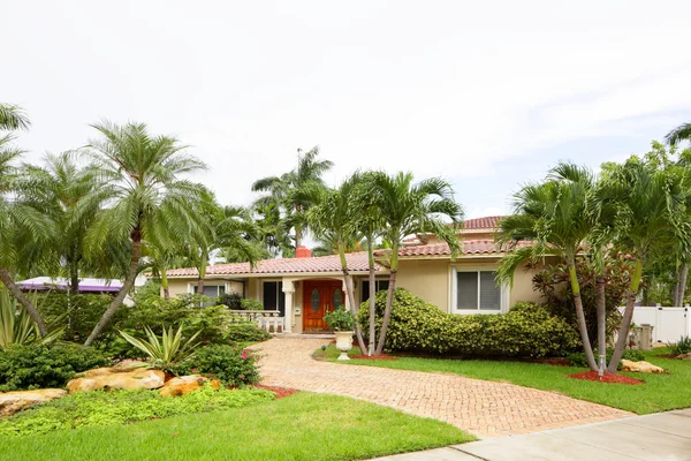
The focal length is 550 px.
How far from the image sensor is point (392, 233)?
15.5 meters

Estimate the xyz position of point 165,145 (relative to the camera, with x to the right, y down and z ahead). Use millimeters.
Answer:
(-3892, -1828, 11773)

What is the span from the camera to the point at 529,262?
16156mm

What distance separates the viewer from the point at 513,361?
1536cm

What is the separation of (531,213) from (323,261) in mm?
12587

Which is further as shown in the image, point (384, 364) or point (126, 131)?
point (384, 364)

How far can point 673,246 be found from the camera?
40.6ft

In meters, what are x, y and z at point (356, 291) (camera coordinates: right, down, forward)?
(0.45, 2.46, 22.19)

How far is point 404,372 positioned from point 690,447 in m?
6.68

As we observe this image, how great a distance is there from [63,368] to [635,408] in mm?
10109

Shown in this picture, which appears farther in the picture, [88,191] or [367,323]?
[367,323]

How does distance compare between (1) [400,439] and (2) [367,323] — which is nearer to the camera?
(1) [400,439]

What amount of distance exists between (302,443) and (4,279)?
27.5ft

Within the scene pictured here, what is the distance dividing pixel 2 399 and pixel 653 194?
1239 centimetres

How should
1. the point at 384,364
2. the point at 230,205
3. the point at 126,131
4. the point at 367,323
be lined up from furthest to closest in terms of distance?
the point at 230,205, the point at 367,323, the point at 384,364, the point at 126,131

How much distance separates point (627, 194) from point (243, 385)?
8.83m

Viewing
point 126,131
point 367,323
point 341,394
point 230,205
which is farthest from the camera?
point 230,205

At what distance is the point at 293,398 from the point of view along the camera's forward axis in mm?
9227

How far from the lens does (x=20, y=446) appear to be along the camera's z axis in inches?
249

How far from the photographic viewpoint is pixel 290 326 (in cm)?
2277

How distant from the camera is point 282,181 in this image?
128 ft

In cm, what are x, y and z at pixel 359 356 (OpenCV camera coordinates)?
(42, 364, 1572)

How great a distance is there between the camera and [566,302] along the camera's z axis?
15242 mm
